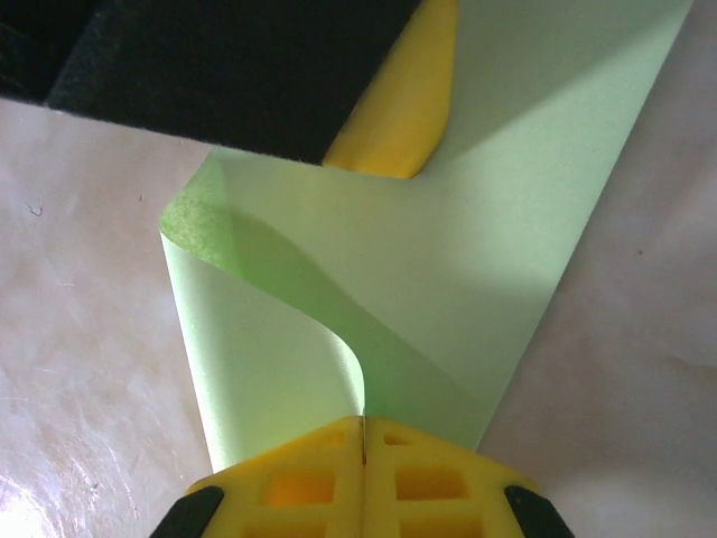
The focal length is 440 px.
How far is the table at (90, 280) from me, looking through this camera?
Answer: 14.0 cm
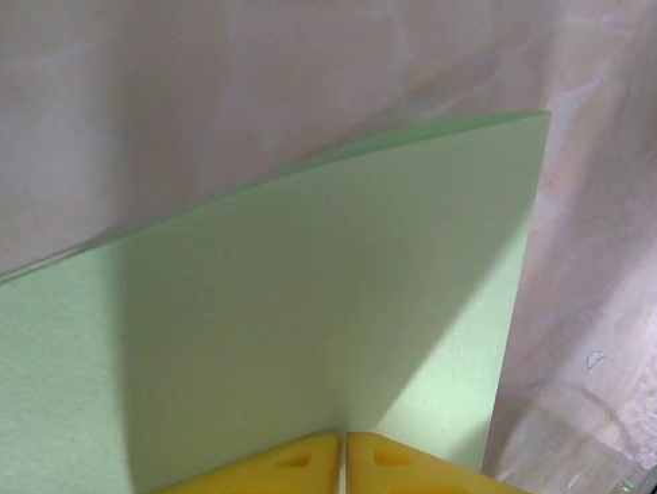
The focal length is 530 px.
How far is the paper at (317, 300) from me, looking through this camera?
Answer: 7.3 cm
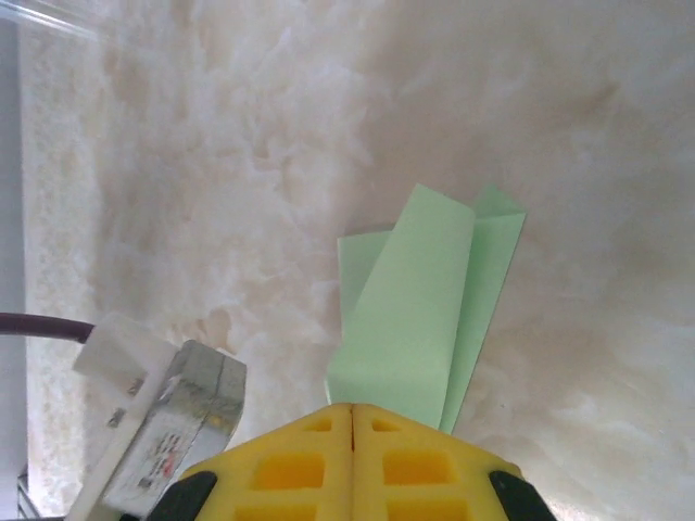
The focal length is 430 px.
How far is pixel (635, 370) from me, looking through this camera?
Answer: 11.3 cm
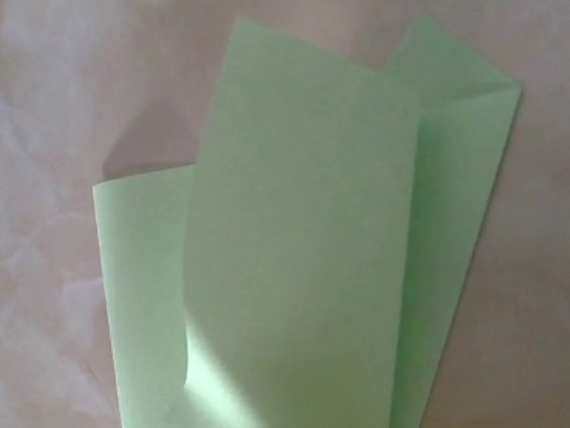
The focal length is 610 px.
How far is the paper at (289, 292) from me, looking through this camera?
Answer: 8.3 cm
